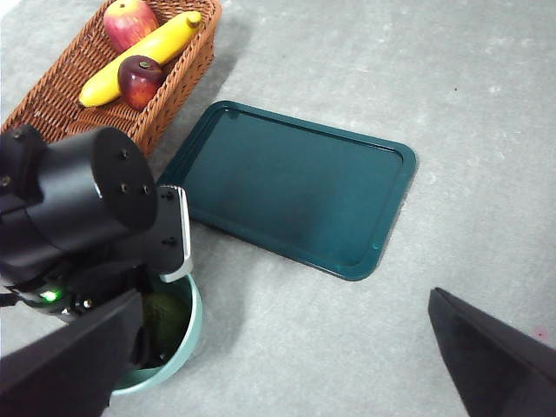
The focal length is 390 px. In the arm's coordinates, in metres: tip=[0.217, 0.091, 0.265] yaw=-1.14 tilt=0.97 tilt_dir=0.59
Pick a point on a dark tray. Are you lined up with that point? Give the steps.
Dark tray: pixel (291, 186)
Spot straight below the gripper: (350, 404)
Error right in the image ≈ -0.044 m
Error up in the image ≈ 0.213 m
Image right, in the arm's axes = (cos(yaw), sin(yaw)) = (cos(-1.14), sin(-1.14)) = (0.418, -0.909)
Image up, in the arm's axes = (-sin(yaw), cos(yaw)) = (0.909, 0.418)
Move = error right × image right + error up × image up = -0.044 × (0.418, -0.909) + 0.213 × (0.909, 0.418) = (0.175, 0.129) m
Target = tip + move = (0.217, 0.091) + (0.175, 0.129) = (0.392, 0.220) m
Distance to move = √(0.175² + 0.129²) = 0.217 m
Lined up (within 0.02 m)? 0.217 ≥ 0.02, so no
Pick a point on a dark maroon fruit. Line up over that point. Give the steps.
Dark maroon fruit: pixel (140, 78)
Spot straight below the gripper: (350, 404)
Error right in the image ≈ -0.210 m
Error up in the image ≈ 0.340 m
Image right, in the arm's axes = (cos(yaw), sin(yaw)) = (cos(-1.14), sin(-1.14)) = (0.418, -0.909)
Image up, in the arm's axes = (-sin(yaw), cos(yaw)) = (0.909, 0.418)
Move = error right × image right + error up × image up = -0.210 × (0.418, -0.909) + 0.340 × (0.909, 0.418) = (0.221, 0.333) m
Target = tip + move = (0.217, 0.091) + (0.221, 0.333) = (0.438, 0.424) m
Distance to move = √(0.221² + 0.333²) = 0.400 m
Lined up to begin with (within 0.02 m)? 0.400 ≥ 0.02, so no
